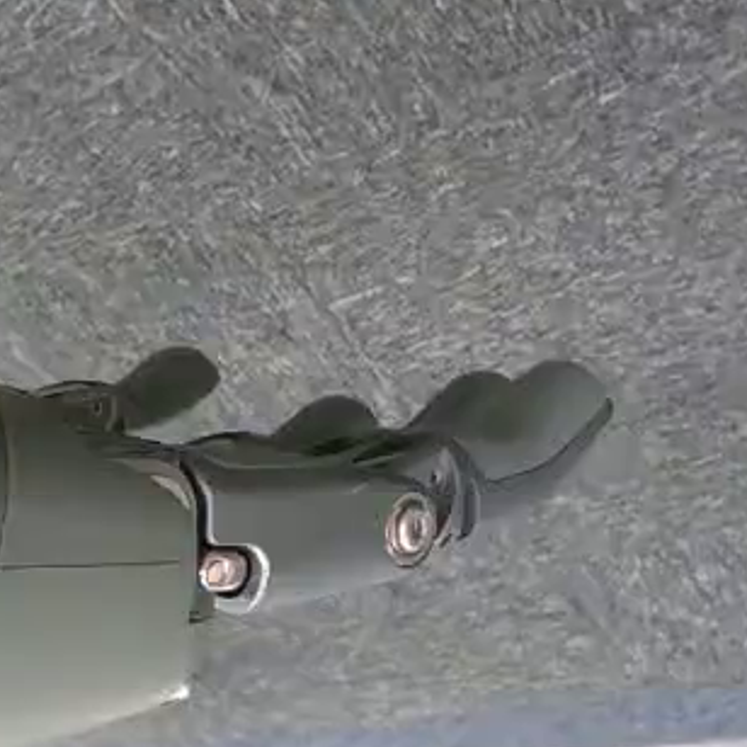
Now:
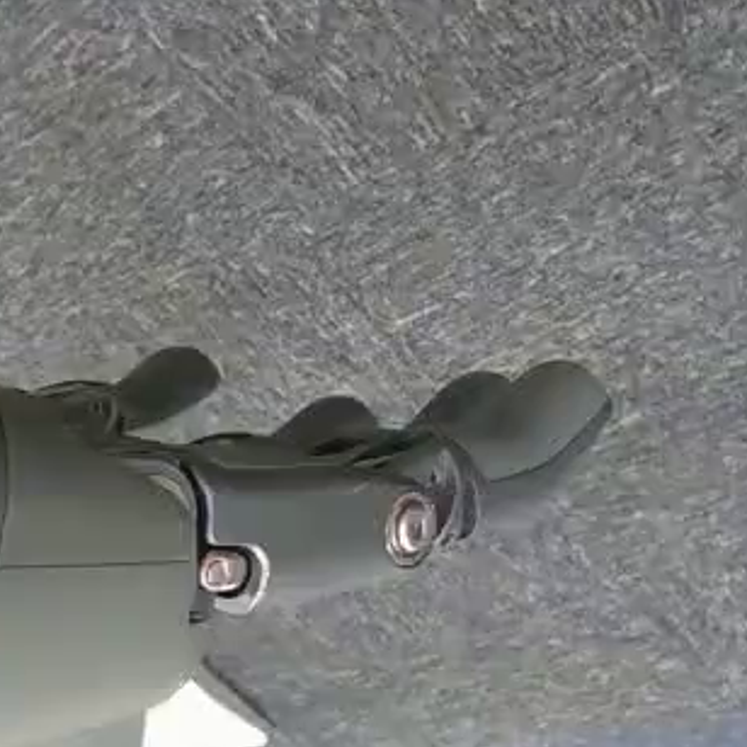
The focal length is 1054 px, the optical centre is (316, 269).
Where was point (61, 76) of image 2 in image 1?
[21, 37]
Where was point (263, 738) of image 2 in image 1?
[183, 690]
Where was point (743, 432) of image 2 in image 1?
[663, 428]
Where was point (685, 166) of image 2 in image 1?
[625, 172]
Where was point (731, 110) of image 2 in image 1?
[673, 122]
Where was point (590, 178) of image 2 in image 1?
[535, 176]
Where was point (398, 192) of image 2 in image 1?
[348, 176]
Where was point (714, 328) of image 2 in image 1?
[642, 328]
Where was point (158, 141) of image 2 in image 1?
[114, 109]
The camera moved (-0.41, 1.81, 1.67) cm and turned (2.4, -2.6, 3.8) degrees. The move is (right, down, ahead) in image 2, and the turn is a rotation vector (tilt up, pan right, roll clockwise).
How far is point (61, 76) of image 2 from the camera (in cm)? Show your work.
In image 1: (21, 37)
Lens distortion: small
Without the rotation = (21, 37) rotated by (-2.4, 2.6, -3.8) degrees = (61, 103)
Disparity in y = 103 - 76 = 27 px
Pixels from centre = 103 - 269 = -166 px
Depth = (focal length * move down - pixels from centre * move ahead) / disparity = (1054 * 1.81 - (-166) * 1.67) / 27 = (1907.74 - (-277.22)) / 27 = 2184.96 / 27 = 80.9 cm
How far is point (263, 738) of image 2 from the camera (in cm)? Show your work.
In image 1: (183, 690)
Lens distortion: small
Without the rotation = (183, 690) rotated by (-2.4, 2.6, -3.8) degrees = (259, 747)
Disparity in y = 747 - 738 = 9 px, too small to triangulate
Estimated depth ~ 135.0 cm
